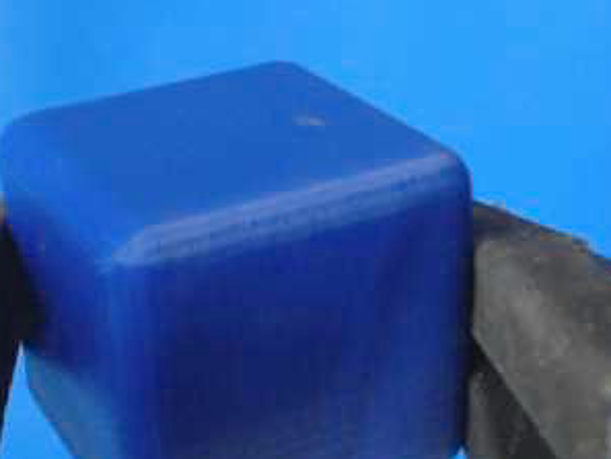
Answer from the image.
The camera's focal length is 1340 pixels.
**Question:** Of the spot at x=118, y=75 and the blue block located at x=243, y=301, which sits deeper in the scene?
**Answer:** the spot at x=118, y=75

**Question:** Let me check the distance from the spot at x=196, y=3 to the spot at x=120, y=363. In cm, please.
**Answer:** approximately 24 cm

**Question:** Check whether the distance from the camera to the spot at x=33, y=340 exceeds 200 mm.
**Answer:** no

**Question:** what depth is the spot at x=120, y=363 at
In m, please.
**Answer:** approximately 0.12 m

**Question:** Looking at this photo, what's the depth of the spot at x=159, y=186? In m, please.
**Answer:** approximately 0.13 m

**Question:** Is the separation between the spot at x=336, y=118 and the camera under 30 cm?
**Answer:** yes

